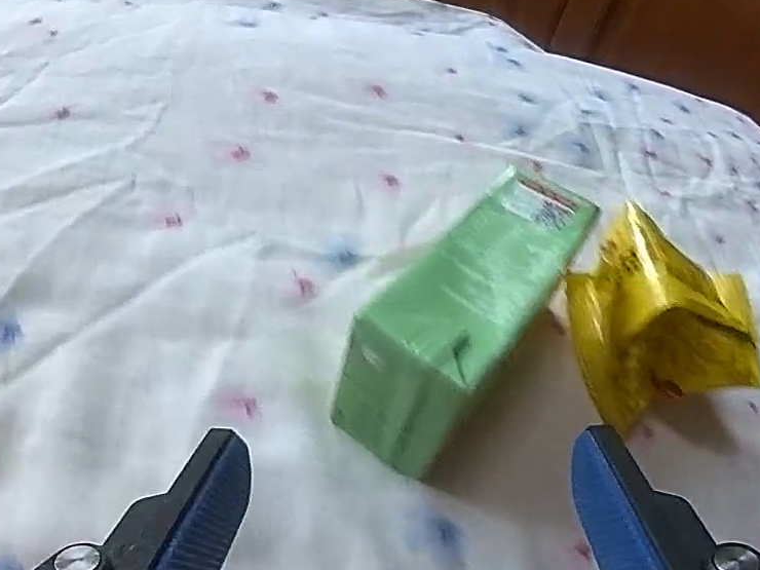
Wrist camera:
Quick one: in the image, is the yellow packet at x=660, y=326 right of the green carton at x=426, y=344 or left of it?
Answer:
right
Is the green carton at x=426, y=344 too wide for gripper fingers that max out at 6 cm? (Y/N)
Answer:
N
